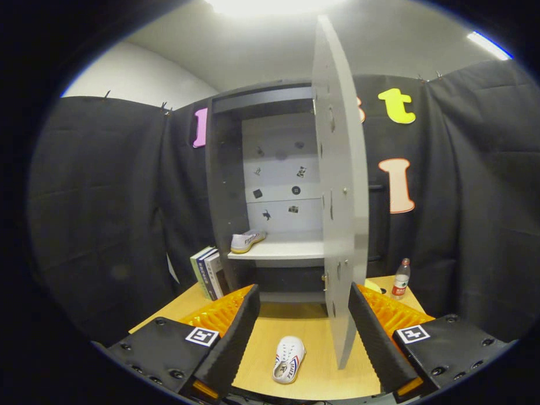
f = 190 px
Query: Please tell me whether the spot at pixel (355, 144) or the grey cabinet @ (220, 187) is farther from the camera. Tell me briefly.
Result: Probably the grey cabinet @ (220, 187).
Query: How far away from the viewer does the spot at pixel (226, 158) sit? Tell me briefly.
Result: Roughly 66.9 cm.
Query: Could you estimate how far the spot at pixel (288, 274) is from the camera? Tell me briefly.
Result: I'd estimate 75.6 cm.
Query: Find the distance between the spot at pixel (182, 287) and the camera. Tell me briefly.
Result: About 111.1 cm from the camera.
